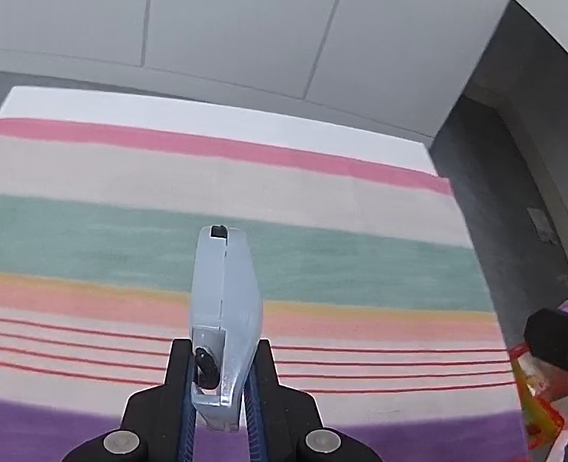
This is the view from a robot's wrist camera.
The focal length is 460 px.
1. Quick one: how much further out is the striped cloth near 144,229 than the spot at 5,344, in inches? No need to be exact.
4 inches.
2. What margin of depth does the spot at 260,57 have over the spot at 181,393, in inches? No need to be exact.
42 inches.
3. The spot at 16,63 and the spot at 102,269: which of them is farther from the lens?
The spot at 16,63.
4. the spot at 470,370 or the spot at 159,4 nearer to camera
The spot at 470,370.
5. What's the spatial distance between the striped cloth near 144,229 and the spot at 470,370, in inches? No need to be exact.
13 inches.
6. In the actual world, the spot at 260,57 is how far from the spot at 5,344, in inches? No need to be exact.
41 inches.
